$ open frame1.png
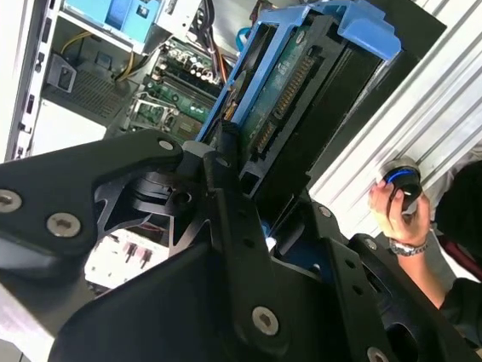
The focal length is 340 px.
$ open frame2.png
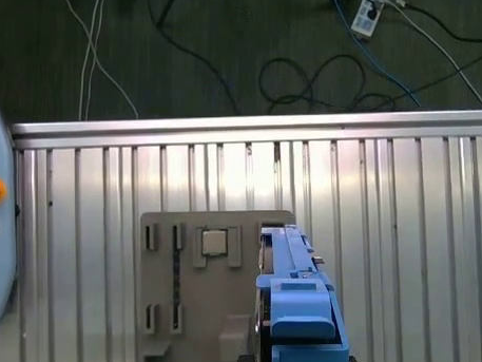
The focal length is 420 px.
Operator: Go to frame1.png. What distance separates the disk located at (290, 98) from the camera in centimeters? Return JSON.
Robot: {"answer_cm": 11.6}
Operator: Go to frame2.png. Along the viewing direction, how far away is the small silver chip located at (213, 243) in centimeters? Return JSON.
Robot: {"answer_cm": 56.1}
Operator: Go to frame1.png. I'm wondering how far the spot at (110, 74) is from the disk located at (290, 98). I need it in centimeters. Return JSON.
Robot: {"answer_cm": 46.7}
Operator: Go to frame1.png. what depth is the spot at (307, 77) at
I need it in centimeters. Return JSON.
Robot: {"answer_cm": 11.2}
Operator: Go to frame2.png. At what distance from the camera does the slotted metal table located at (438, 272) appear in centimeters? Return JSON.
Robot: {"answer_cm": 55.9}
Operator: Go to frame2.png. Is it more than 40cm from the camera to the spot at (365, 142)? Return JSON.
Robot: {"answer": true}
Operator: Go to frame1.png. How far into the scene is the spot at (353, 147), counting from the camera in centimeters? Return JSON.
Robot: {"answer_cm": 59.5}
